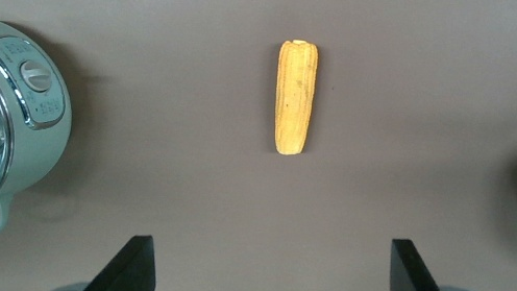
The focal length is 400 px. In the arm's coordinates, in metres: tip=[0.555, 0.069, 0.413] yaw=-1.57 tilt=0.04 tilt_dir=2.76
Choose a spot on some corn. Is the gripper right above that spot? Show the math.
Corn: pixel (297, 97)
Spot straight below the gripper: (296, 103)
Error right in the picture ≈ 0.002 m
Error up in the picture ≈ 0.008 m
Picture right, in the arm's axes = (cos(yaw), sin(yaw)) = (cos(-1.57), sin(-1.57)) = (0.001, -1.000)
Picture up, in the arm's axes = (-sin(yaw), cos(yaw)) = (1.000, 0.001)
Move = error right × picture right + error up × picture up = 0.002 × (0.001, -1.000) + 0.008 × (1.000, 0.001) = (0.008, -0.002) m
New position = tip + move = (0.555, 0.069) + (0.008, -0.002) = (0.563, 0.067) m
Length of the move = √(0.008² + (-0.002)²) = 0.008 m
Lined up (within 0.02 m)? 0.008 < 0.02, so yes
